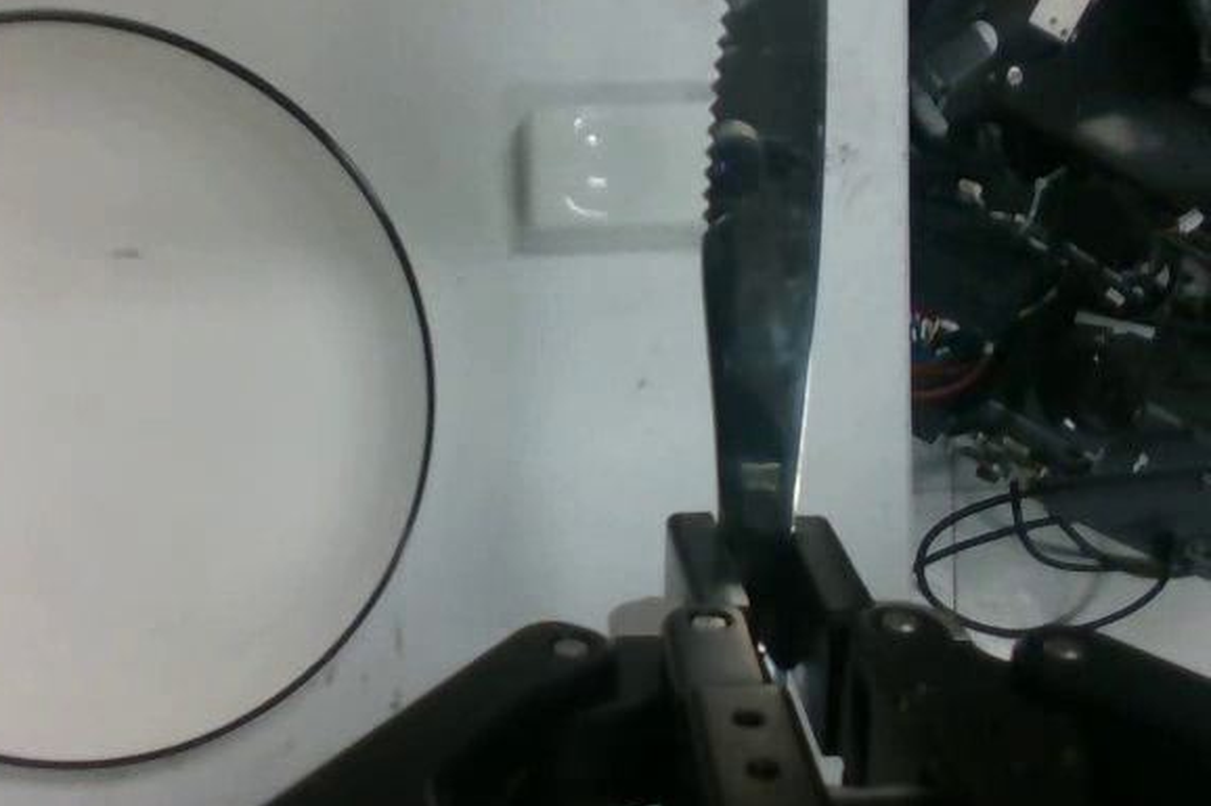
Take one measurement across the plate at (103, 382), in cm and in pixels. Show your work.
Actual size: about 17.7 cm
Edge pixels: (151, 28), (151, 756)
Size in the image = 756 - 28 = 728 px
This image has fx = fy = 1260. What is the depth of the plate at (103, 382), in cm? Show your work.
Distance = focal length * actual size / size in the image = 1260 * 17.7 / 728 = 30.6 cm
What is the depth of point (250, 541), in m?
0.323
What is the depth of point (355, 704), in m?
0.328
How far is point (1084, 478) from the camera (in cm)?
75.2
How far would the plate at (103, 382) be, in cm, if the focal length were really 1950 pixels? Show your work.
Distance = focal length * actual size / size in the image = 1950 * 17.7 / 728 = 47.4 cm
